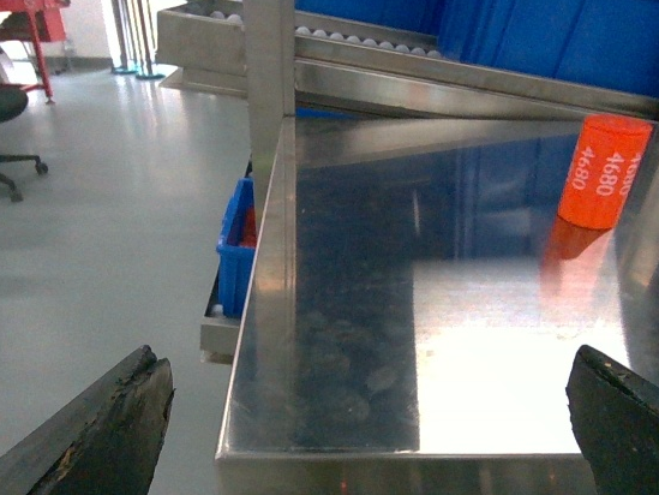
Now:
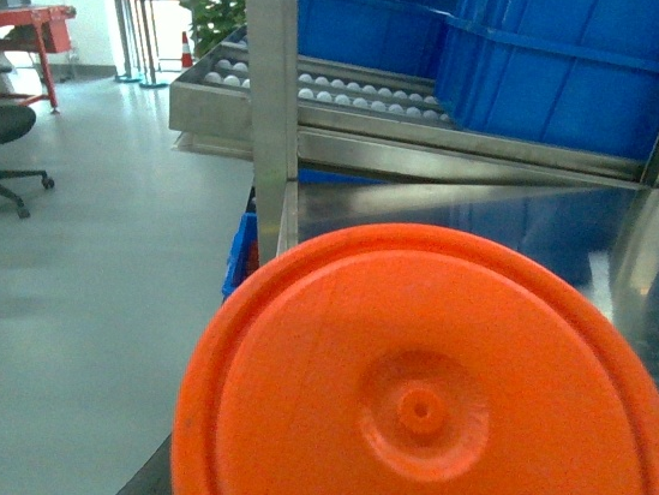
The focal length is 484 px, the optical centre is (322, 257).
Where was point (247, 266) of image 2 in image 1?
[244, 231]
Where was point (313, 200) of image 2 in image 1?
[312, 134]
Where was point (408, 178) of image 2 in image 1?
[413, 114]
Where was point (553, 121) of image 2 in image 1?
[567, 57]
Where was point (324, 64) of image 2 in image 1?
[323, 18]
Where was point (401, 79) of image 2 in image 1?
[403, 34]
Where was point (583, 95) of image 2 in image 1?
[599, 26]
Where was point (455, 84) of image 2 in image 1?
[461, 27]
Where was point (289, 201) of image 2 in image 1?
[286, 131]
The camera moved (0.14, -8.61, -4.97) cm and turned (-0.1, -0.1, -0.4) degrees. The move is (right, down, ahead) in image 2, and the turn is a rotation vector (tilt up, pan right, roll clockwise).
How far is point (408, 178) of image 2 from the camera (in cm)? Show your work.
Match in image 1: (413, 114)
Lens distortion: small
Without the rotation = (413, 114) rotated by (0.1, 0.1, 0.4) degrees = (415, 114)
Disparity in y = 114 − 178 = -64 px
Pixels from centre = 114 − 257 = -143 px
Depth = (focal length × move down − pixels from centre × move ahead) ÷ disparity = (484 × (-8.61) − (-143) × (-4.97)) ÷ (-64) = (-4167.24 − 710.71) ÷ (-64) = -4877.95 ÷ (-64) = 76.2 cm
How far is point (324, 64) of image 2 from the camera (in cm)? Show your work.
Match in image 1: (323, 18)
Lens distortion: small
Without the rotation = (323, 18) rotated by (0.1, 0.1, 0.4) degrees = (326, 17)
Disparity in y = 17 − 64 = -47 px
Pixels from centre = 17 − 257 = -240 px
Depth = (focal length × move down − pixels from centre × move ahead) ÷ disparity = (484 × (-8.61) − (-240) × (-4.97)) ÷ (-47) = (-4167.24 − 1192.8) ÷ (-47) = -5360.04 ÷ (-47) = 114.0 cm
